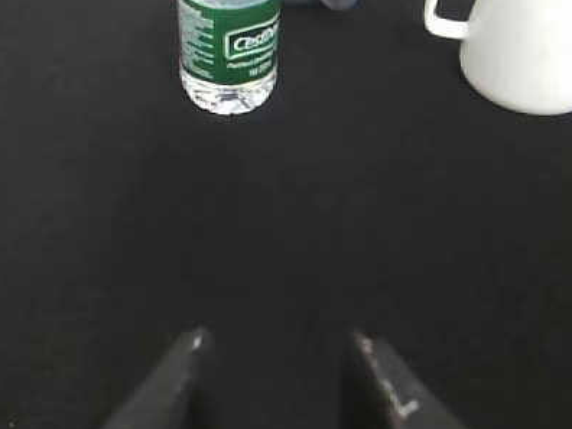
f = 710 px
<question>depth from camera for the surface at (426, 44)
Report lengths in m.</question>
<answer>0.481 m.</answer>
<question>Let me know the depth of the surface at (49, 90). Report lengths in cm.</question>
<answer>42.8 cm.</answer>
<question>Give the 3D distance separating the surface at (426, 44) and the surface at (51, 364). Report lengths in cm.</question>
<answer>31.7 cm.</answer>
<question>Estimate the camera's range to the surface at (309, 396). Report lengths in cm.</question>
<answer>30.8 cm.</answer>
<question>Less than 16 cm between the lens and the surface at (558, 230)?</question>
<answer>No.</answer>
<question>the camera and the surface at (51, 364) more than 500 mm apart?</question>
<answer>No.</answer>
